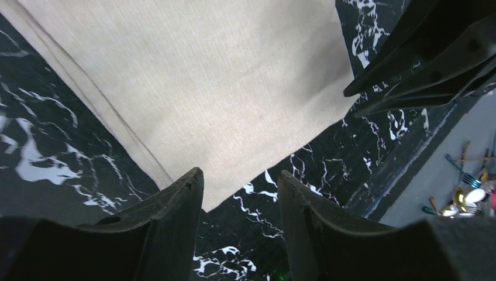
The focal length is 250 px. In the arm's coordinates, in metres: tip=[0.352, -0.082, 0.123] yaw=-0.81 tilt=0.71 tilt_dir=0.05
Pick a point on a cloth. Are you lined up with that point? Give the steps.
Cloth: at (210, 79)
Where the gripper would land if it went straight down: (184, 126)
Error right in the image ≈ 0.028 m
Error up in the image ≈ 0.041 m
Image right, in the arm's axes = (cos(yaw), sin(yaw)) = (cos(-0.81), sin(-0.81)) = (0.689, -0.724)
Image up, in the arm's axes = (-sin(yaw), cos(yaw)) = (0.724, 0.689)
Move = error right × image right + error up × image up = 0.028 × (0.689, -0.724) + 0.041 × (0.724, 0.689) = (0.049, 0.008) m
Goal = tip + move = (0.352, -0.082) + (0.049, 0.008) = (0.401, -0.074) m
Length of the move = √(0.049² + 0.008²) = 0.050 m
Lined up (within 0.02 m)? 0.050 ≥ 0.02, so no
